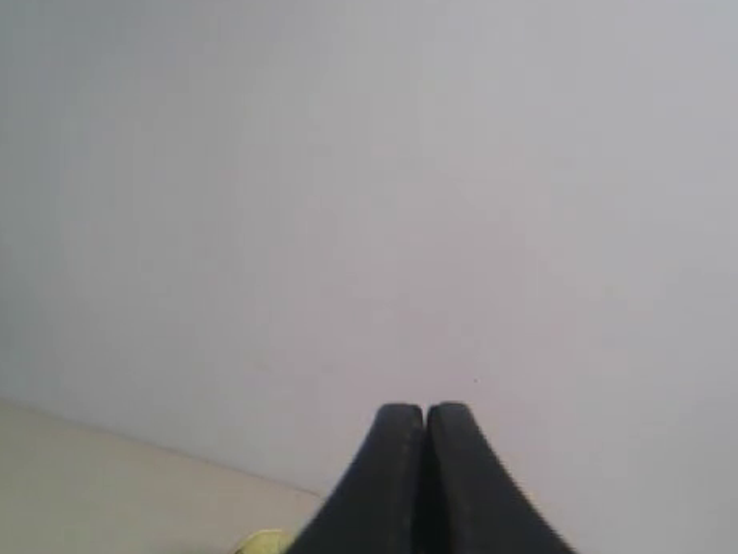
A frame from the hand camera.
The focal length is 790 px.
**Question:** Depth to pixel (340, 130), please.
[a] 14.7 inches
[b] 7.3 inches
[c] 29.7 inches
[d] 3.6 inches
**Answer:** [c] 29.7 inches

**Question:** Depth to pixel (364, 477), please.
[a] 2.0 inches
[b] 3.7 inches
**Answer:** [b] 3.7 inches

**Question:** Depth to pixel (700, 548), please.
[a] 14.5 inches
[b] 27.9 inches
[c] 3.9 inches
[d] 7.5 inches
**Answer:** [b] 27.9 inches

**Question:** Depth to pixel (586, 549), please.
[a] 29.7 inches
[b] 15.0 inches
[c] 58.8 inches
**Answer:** [a] 29.7 inches

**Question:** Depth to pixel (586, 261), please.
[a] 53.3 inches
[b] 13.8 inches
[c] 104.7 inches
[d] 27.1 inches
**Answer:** [d] 27.1 inches

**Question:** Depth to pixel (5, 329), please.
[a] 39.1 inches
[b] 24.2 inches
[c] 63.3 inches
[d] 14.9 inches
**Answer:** [a] 39.1 inches

